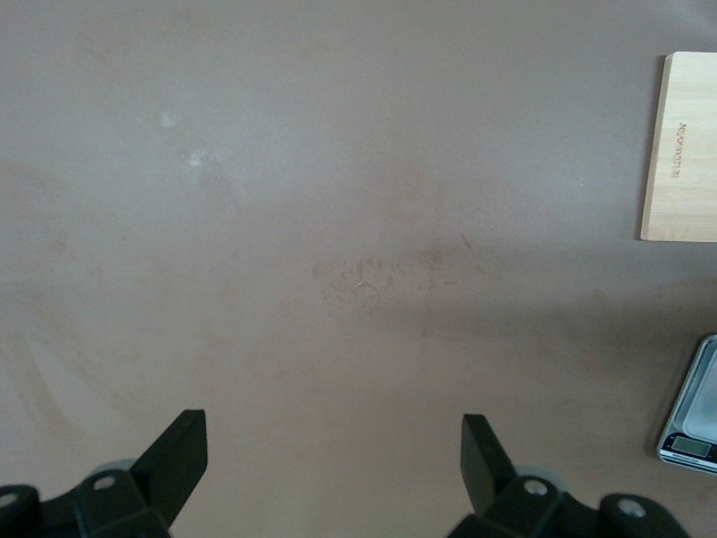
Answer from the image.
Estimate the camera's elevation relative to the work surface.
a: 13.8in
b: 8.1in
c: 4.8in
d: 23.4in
d
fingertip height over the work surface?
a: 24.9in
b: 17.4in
b
